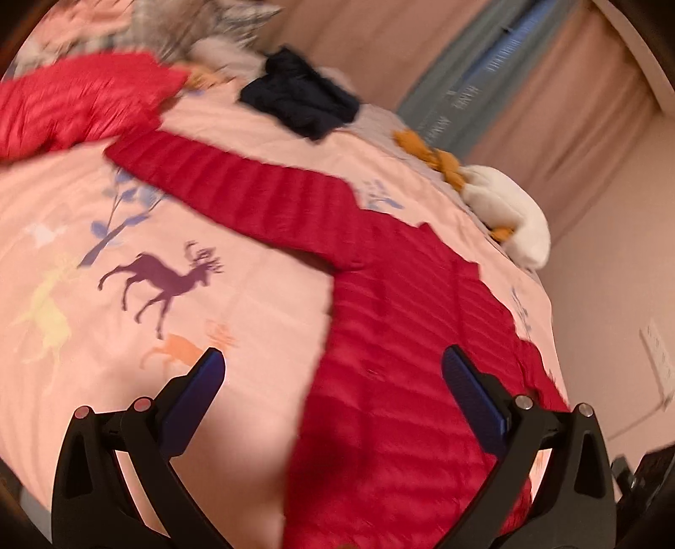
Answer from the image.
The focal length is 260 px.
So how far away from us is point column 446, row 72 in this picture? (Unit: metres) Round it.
0.91 m
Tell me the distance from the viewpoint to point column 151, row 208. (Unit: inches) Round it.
9 in
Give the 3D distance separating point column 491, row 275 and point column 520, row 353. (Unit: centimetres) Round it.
30 cm
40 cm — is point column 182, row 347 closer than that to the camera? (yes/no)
yes
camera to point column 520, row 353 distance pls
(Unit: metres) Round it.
0.41 m
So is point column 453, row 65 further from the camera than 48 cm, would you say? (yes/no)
yes
